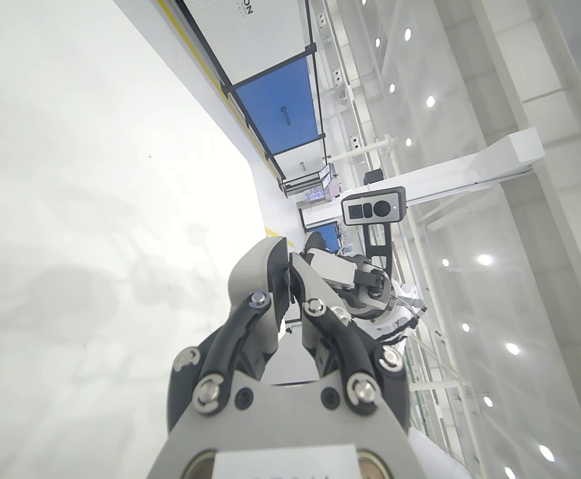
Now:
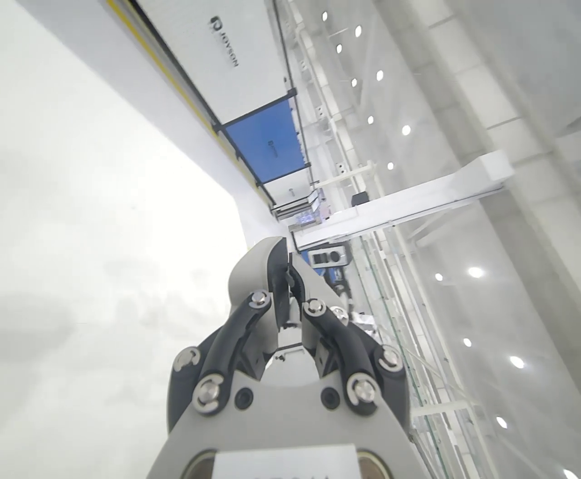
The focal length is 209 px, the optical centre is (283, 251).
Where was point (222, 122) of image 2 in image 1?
[232, 82]
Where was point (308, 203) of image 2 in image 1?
[319, 179]
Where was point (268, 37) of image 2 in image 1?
out of view
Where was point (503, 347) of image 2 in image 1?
[501, 334]
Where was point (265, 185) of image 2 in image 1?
[275, 157]
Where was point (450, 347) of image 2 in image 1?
[448, 331]
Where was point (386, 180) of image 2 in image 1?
[403, 157]
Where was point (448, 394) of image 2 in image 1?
[441, 373]
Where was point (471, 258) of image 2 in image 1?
[482, 245]
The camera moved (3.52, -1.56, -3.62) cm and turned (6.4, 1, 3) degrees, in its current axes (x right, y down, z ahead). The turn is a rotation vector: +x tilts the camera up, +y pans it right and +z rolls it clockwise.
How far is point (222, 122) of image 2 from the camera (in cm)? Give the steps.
Same point in image 1: (232, 82)
Lens distortion: small
Corrected for the turn = (232, 82) rotated by (-6.4, -1, -3) degrees = (225, 120)
Parallax in x = 225 - 222 = 3 px, too small to triangulate
Depth ≈ 215.3 cm
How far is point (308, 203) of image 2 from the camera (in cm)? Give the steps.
Same point in image 1: (319, 179)
Lens distortion: small
Corrected for the turn = (319, 179) rotated by (-6.4, -1, -3) degrees = (311, 203)
Parallax in x = 311 - 308 = 3 px, too small to triangulate
Depth ≈ 392.2 cm
